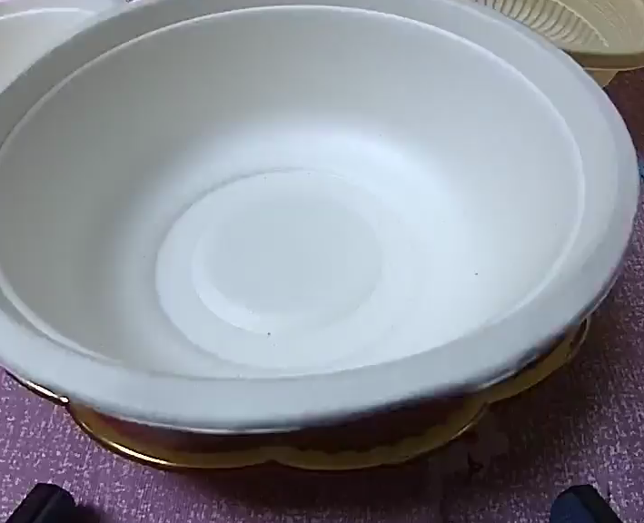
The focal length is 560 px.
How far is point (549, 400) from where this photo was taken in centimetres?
12.4

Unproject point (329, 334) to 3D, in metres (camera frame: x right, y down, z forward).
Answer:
(0.002, 0.017, 0.129)

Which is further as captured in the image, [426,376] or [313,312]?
[313,312]

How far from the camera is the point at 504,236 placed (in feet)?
0.423

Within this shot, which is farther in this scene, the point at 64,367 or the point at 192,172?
the point at 192,172

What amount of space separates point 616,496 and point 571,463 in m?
0.014

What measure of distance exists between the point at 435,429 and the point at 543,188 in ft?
0.209

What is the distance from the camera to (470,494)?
108 millimetres

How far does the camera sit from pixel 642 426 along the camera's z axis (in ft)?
0.388

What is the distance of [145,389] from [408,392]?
32mm

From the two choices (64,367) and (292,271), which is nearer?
(64,367)

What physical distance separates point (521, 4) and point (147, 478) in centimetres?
26.8

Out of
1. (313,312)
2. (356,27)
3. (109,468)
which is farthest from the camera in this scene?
(356,27)

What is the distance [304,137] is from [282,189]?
1.9cm

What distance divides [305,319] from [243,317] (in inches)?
0.58

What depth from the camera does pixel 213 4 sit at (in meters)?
0.150

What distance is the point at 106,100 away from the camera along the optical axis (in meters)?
0.142

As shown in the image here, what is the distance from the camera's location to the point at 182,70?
0.501ft

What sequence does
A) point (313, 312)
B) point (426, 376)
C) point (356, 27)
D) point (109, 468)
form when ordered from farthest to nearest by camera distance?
point (356, 27), point (313, 312), point (109, 468), point (426, 376)

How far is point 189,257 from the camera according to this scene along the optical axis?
14.3 centimetres

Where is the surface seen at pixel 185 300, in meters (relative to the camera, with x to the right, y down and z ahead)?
(-0.034, 0.009, 0.135)

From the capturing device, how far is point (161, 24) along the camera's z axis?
147 mm

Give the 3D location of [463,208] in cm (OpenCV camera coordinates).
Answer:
(3.7, -1.4, 14.3)
